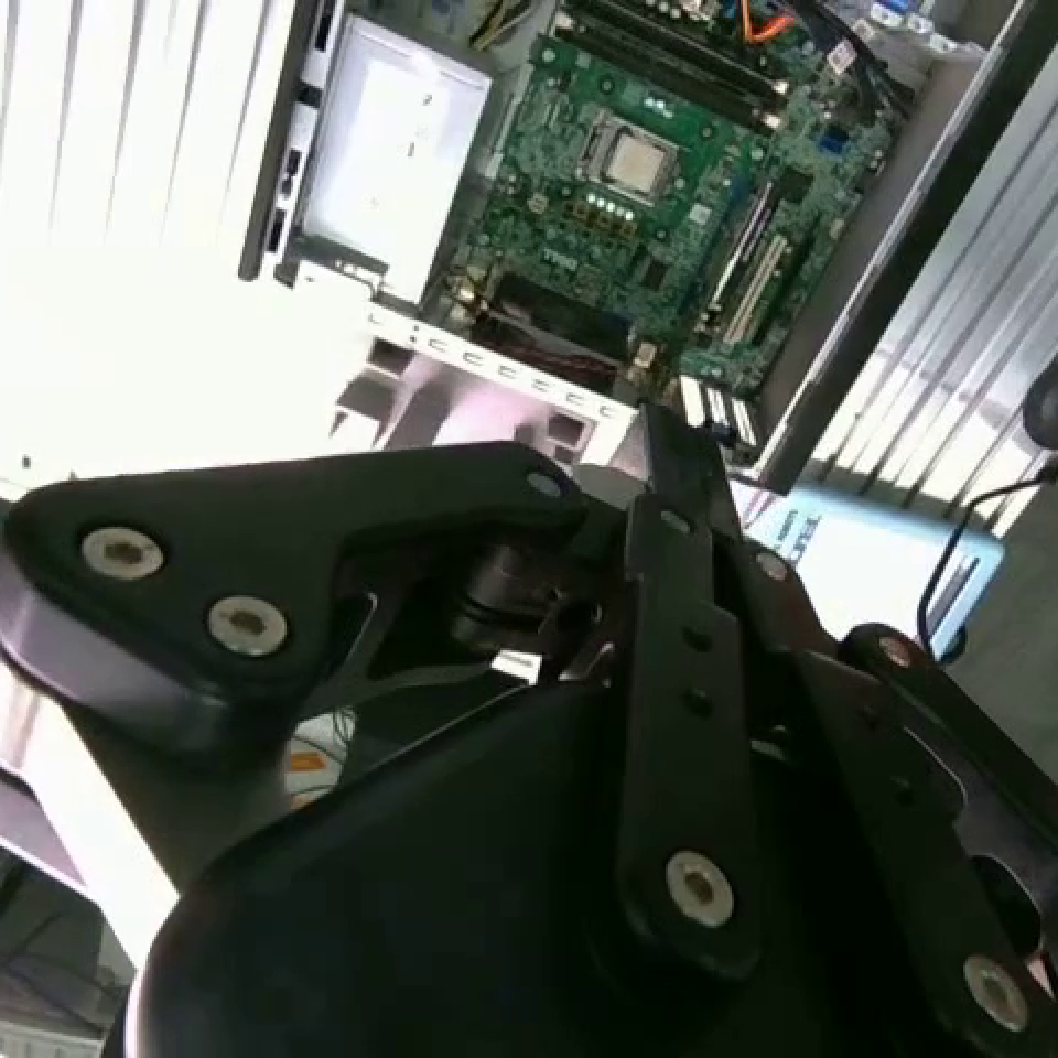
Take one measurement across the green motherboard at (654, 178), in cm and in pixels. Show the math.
Physical size ~ 24.6 cm
Endpoints: (519, 105), (822, 268)
Size in the image = sqrt((822 - 519)**2 + (268 - 105)**2) = 344 px
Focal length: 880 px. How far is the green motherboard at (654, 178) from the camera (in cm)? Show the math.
Distance = focal length * physical size / size in the image = 880 * 24.6 / 344 = 62.9 cm
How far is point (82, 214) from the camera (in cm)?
65.3
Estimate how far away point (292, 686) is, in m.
0.07
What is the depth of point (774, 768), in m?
0.09
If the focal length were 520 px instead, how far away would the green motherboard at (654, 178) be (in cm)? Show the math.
Distance = focal length * physical size / size in the image = 520 * 24.6 / 344 = 37.2 cm
